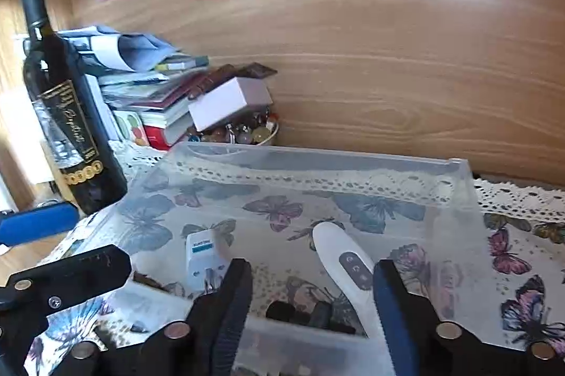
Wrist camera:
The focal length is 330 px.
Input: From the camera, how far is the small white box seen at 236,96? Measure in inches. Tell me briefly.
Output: I'd say 12.8 inches.
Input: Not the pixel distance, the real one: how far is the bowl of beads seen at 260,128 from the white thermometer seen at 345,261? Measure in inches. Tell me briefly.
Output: ~7.4 inches
